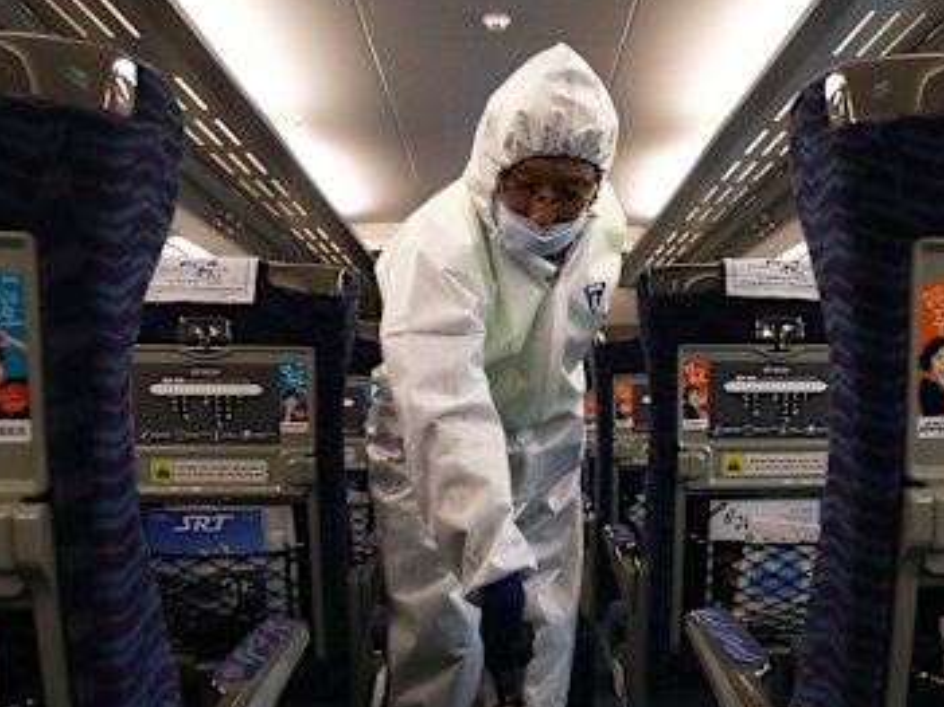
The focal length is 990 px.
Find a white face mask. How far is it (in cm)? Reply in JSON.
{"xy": [533, 232], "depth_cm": 168.6}
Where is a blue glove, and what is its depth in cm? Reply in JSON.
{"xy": [506, 638], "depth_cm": 148.5}
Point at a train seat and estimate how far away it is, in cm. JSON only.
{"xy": [259, 463], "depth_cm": 194.4}
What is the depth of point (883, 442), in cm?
91.6
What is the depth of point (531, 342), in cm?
181.8
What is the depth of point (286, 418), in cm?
193.3
